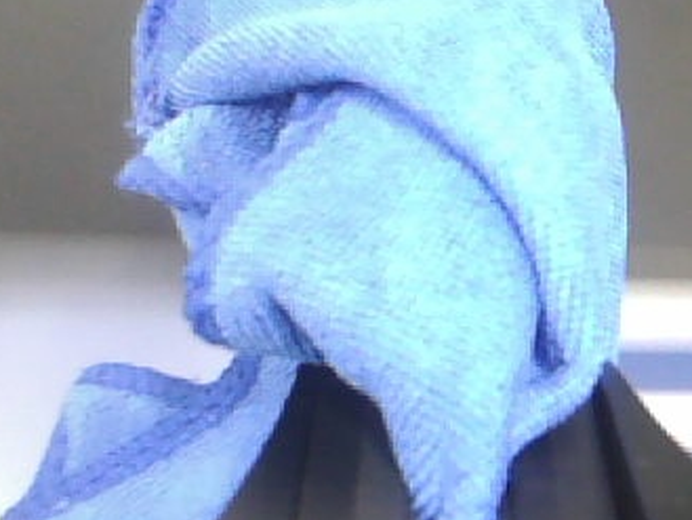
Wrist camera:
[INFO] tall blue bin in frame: N
